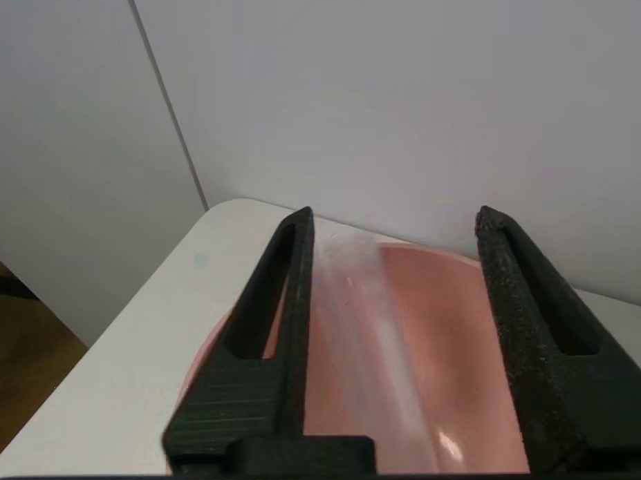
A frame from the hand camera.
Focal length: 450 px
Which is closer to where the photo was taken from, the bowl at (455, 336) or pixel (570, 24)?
Pixel (570, 24), it seems.
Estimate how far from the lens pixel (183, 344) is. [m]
Its depth is about 0.271 m.
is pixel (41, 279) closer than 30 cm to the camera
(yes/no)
no
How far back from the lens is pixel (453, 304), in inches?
8.1 in from the camera.
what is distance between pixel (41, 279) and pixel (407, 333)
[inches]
The distance is about 25.3 in.
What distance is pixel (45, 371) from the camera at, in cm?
The depth is 113.4 cm.
